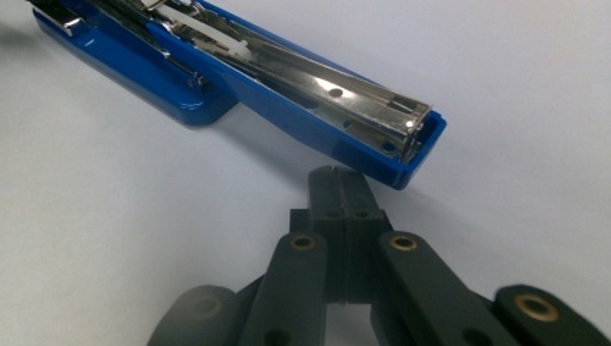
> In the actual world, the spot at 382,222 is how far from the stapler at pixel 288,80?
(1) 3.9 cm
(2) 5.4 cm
(2) 5.4 cm
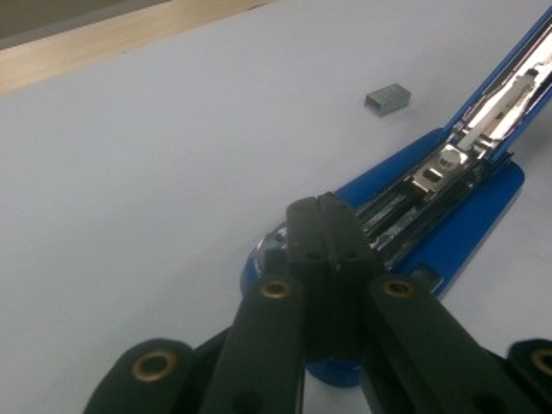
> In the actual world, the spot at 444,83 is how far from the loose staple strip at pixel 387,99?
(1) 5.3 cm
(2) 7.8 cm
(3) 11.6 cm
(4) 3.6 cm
(1) 5.3 cm
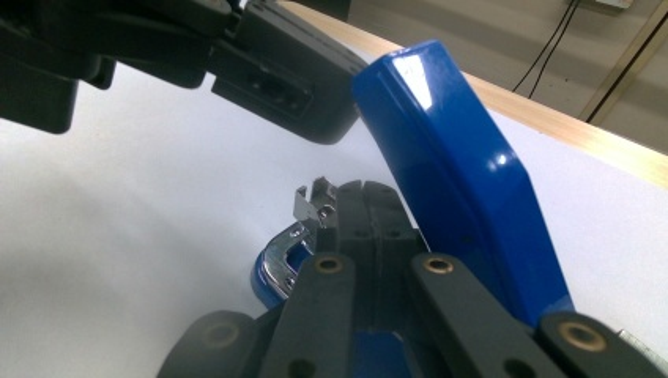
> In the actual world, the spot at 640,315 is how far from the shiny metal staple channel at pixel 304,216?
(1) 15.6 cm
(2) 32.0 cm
(1) 15.6 cm
